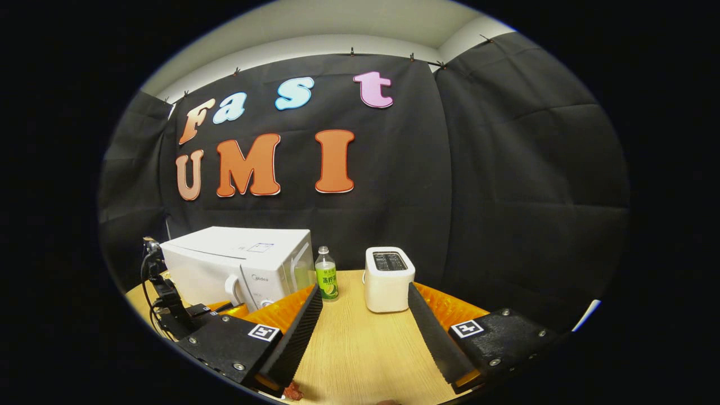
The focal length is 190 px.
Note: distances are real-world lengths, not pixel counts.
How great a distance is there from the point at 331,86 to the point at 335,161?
0.455 metres

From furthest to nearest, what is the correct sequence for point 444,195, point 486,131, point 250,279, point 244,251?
1. point 444,195
2. point 486,131
3. point 244,251
4. point 250,279

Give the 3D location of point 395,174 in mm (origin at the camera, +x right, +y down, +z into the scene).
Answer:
(146, -157, 757)

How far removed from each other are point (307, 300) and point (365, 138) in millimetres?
752

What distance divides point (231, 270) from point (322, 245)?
19.49 inches

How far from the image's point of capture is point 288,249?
1.198 ft

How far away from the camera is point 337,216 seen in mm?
748

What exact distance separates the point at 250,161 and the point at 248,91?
48.7cm

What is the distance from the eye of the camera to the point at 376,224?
77.2 cm

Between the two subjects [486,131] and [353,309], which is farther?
[486,131]

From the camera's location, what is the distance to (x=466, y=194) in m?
0.709

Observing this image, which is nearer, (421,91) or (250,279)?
(250,279)

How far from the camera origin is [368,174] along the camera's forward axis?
748 millimetres

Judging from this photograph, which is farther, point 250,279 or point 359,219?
point 359,219

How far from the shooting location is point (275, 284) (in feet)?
0.897

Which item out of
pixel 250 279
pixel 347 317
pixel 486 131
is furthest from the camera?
pixel 486 131

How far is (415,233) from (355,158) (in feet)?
1.522

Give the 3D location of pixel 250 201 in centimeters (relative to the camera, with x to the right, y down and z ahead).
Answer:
(-49.9, -2.5, 69.6)

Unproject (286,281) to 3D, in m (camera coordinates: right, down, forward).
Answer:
(-0.144, 0.164, 0.298)

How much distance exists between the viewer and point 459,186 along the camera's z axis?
73.8 centimetres

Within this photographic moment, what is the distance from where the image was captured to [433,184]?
2.558 ft

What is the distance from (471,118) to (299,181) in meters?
0.847

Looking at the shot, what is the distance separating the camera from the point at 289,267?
0.328 meters
